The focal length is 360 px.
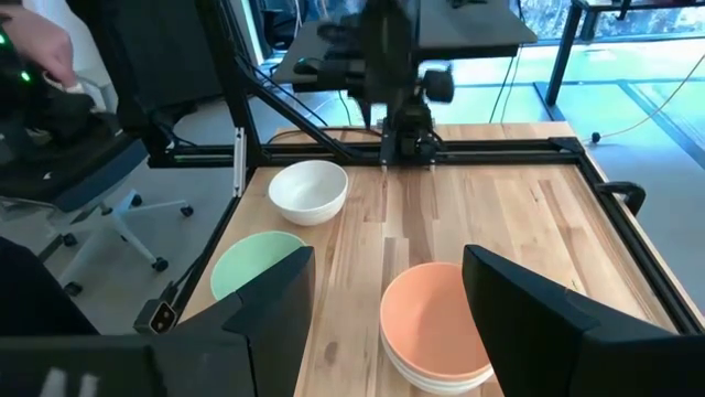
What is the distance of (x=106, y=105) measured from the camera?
182.7cm

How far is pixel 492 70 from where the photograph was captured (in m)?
3.404

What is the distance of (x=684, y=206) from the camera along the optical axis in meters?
1.908

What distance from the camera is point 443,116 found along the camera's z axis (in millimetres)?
2817

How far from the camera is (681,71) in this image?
3.100 m

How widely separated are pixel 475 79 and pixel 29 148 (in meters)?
3.172

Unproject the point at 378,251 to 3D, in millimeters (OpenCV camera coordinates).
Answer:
(38, 93, 643)

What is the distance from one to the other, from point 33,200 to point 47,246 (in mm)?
804

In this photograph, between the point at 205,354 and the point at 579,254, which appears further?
the point at 579,254

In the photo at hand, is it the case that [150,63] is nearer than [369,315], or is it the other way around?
[369,315]

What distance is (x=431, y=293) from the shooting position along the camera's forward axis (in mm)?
448

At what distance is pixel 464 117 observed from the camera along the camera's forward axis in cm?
277.1

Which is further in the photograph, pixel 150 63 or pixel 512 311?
pixel 150 63

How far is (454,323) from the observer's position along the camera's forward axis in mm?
444

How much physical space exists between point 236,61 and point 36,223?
4.830 ft

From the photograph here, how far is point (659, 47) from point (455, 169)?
162.74 inches

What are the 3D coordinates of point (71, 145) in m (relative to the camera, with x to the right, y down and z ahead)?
(-1.295, -0.247, 1.602)
